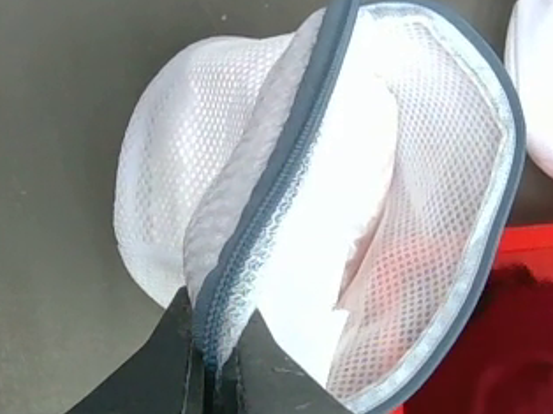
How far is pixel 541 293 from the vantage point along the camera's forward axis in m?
0.422

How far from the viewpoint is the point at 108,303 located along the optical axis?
14.75 inches

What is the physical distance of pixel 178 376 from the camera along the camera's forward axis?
0.092 metres

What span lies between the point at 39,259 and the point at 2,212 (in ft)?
0.104

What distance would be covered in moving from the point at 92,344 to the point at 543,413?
25.0 cm

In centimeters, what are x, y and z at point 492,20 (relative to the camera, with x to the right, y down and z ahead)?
(15.3, -13.4, 51.0)

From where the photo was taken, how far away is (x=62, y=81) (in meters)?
0.363

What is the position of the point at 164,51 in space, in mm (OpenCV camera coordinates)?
(-65, -89, 391)

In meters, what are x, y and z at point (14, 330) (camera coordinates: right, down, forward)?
(-0.138, 0.065, 0.350)

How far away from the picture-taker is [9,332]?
349 mm

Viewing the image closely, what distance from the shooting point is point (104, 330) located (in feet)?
1.225

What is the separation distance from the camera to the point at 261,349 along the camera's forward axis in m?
0.104

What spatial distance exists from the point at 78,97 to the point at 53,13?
0.047 m

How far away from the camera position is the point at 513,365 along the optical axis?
1.310 ft

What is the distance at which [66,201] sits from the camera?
0.363 metres
